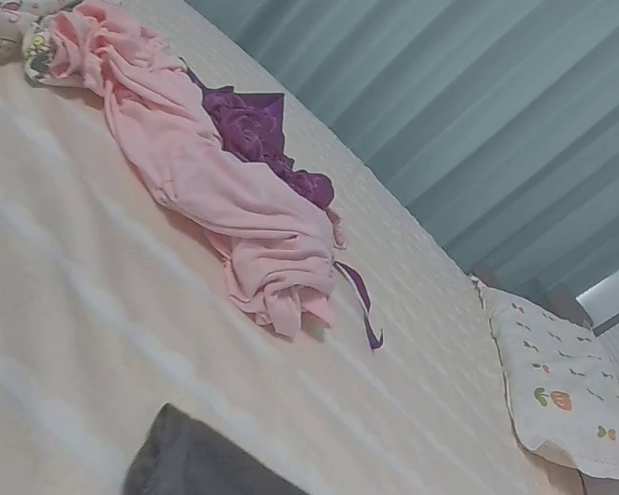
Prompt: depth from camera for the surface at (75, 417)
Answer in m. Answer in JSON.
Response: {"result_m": 0.158}

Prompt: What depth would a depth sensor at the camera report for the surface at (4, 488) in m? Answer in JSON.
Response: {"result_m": 0.112}

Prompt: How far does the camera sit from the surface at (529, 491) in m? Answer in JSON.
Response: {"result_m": 0.476}

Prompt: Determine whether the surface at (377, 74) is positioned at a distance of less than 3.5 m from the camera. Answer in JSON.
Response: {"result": true}

